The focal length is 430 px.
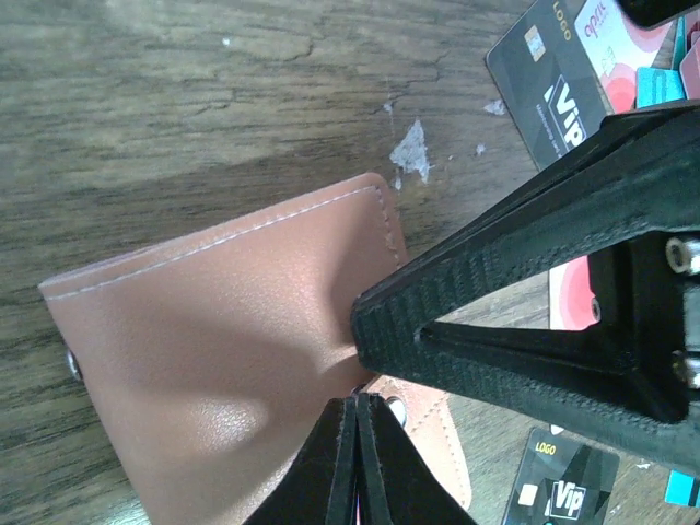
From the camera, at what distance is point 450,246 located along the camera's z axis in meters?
0.094

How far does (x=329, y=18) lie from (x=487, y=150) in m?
0.070

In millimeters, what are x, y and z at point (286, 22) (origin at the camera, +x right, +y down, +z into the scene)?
(-17, -61, 107)

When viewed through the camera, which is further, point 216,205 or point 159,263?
point 216,205

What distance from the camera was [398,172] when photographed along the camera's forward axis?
13.0 centimetres

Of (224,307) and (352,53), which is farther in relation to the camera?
(352,53)

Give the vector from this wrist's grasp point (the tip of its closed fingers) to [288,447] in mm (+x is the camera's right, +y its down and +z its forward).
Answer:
(-16, 6, 1)

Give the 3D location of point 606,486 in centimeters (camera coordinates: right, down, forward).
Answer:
(12.9, 11.3, 21.7)

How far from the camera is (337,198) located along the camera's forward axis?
0.329 ft

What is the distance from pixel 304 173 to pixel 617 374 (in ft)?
0.287

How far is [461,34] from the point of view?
0.139 m

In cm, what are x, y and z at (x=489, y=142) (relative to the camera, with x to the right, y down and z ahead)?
(4.7, -4.3, 15.0)

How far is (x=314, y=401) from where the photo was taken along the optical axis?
0.327 ft

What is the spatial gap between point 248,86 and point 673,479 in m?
0.326

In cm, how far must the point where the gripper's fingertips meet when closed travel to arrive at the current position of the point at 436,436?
4.0

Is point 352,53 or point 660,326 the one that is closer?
point 660,326

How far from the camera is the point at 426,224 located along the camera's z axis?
13.7 centimetres

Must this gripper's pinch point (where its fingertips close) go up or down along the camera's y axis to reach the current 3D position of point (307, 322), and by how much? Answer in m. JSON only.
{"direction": "up", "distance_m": 0.022}

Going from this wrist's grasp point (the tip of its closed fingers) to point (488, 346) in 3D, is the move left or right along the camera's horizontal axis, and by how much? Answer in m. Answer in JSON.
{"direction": "right", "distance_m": 0.030}

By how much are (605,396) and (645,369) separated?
13 millimetres

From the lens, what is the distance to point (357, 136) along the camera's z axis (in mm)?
121

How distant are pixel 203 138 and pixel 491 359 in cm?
8.1

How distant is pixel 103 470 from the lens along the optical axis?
9.2 cm

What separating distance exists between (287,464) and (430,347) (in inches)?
1.64

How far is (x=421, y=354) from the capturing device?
0.303 ft
